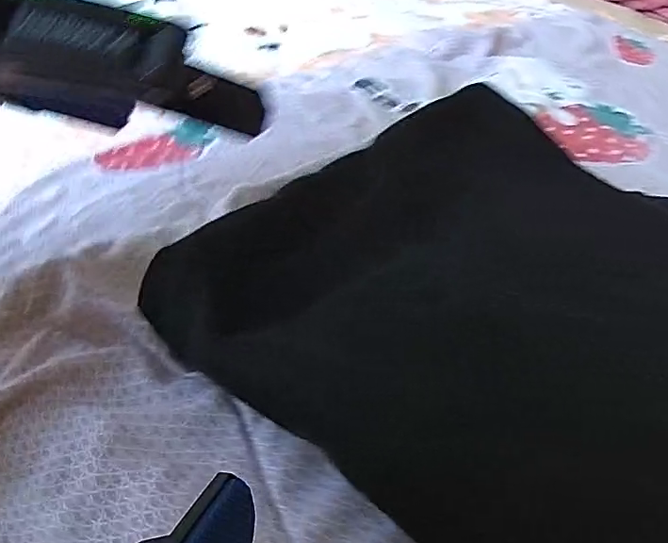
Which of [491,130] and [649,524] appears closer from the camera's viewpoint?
[649,524]

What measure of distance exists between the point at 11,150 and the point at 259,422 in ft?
1.051

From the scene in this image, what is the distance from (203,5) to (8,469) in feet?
4.792

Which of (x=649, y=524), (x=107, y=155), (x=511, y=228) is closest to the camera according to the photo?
(x=649, y=524)

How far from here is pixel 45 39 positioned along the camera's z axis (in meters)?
0.115

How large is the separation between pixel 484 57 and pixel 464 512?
41.7cm

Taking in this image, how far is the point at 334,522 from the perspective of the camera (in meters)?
0.152

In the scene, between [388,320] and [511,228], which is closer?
[388,320]

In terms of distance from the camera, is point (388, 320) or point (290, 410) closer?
point (290, 410)

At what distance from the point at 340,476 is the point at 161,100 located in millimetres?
118

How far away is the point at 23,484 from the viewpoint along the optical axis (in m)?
0.157

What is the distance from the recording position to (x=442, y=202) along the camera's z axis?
0.251 metres

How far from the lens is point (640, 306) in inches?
7.99

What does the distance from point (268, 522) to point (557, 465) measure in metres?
0.086

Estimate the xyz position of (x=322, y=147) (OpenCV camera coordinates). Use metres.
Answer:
(-0.009, -0.073, 0.339)

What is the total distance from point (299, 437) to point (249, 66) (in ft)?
1.283

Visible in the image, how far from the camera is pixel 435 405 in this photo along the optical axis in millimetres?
170

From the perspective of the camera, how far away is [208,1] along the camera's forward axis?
54.87 inches

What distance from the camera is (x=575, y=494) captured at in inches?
5.74

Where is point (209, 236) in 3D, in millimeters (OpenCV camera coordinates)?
(-48, -14, 218)

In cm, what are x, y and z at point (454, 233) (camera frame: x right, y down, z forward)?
(5.0, -1.6, 23.6)

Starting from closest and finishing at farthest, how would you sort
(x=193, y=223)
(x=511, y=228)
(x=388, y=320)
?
(x=388, y=320), (x=511, y=228), (x=193, y=223)

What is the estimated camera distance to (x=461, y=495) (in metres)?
0.147
